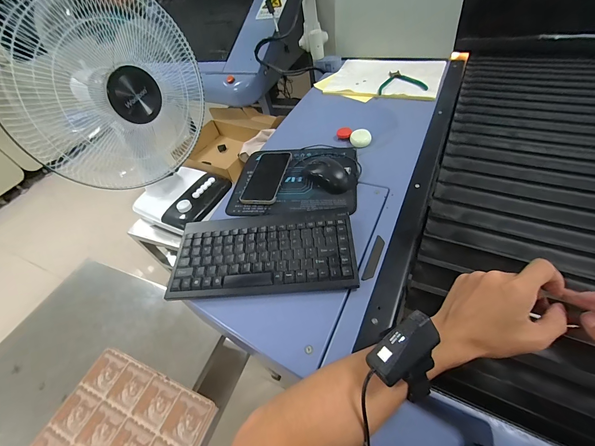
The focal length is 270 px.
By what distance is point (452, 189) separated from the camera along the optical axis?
0.497 metres

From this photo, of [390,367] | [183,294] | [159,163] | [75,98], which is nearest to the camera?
[390,367]

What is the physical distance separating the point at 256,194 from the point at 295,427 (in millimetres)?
485

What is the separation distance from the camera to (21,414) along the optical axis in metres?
0.615

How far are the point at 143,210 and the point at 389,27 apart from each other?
1.031 m

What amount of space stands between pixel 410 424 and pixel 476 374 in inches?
3.83

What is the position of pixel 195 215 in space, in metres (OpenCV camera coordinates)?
(-0.347, -0.027, 0.912)

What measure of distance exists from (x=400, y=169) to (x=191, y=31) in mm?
1741

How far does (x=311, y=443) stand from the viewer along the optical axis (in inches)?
9.64

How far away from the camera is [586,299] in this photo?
0.860ft

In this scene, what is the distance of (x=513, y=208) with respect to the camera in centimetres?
46.9

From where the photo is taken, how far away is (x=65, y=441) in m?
0.571

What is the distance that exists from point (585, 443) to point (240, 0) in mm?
1928

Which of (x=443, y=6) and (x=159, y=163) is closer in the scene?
(x=443, y=6)

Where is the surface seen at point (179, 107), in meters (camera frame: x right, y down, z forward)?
(-0.357, -0.348, 0.812)

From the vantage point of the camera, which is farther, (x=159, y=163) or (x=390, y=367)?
(x=159, y=163)

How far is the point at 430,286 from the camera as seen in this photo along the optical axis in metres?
0.395

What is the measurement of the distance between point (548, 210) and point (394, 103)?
432mm

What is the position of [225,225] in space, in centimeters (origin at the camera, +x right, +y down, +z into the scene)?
(-12.9, 0.4, 48.4)

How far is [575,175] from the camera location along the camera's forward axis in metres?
0.477

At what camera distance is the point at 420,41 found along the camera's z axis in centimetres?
84.3

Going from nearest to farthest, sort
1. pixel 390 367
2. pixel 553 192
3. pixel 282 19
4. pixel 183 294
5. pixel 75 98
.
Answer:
pixel 390 367 < pixel 183 294 < pixel 553 192 < pixel 75 98 < pixel 282 19

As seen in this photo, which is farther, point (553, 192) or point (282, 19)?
point (282, 19)
